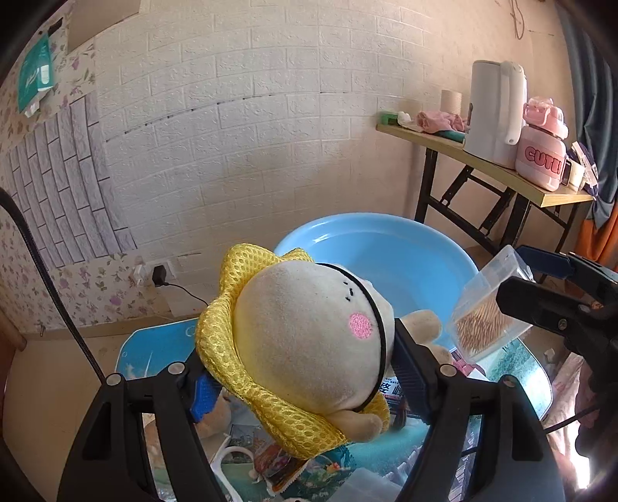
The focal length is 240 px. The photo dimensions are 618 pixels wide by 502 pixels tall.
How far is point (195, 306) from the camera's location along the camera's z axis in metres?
0.910

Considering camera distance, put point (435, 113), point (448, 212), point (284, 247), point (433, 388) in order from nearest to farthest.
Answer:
point (433, 388)
point (284, 247)
point (435, 113)
point (448, 212)

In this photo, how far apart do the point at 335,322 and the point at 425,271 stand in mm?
288

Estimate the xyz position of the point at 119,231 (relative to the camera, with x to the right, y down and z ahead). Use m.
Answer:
(-0.668, -0.093, 0.629)

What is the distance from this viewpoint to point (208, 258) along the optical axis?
31.55 inches

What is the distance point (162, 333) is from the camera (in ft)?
0.978

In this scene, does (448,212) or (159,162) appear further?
(448,212)

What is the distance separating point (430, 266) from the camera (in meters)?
0.315

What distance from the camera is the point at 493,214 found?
1.688 ft

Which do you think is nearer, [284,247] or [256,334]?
[256,334]

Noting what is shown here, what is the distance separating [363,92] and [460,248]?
60.3 cm

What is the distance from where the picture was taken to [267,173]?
69.3 cm

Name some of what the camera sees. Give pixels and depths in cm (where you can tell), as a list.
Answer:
- cream plush toy (309, 332): 8.1 cm
- blue basin (406, 263): 35.0 cm
- folding table (502, 174): 30.7 cm
- kettle (496, 112)

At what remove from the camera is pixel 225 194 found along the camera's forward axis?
690 millimetres

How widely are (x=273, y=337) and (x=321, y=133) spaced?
0.708 meters

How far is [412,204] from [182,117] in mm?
900

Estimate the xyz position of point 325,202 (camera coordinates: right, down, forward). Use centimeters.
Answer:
(5.2, -19.2, 80.7)

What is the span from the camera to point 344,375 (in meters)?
0.077
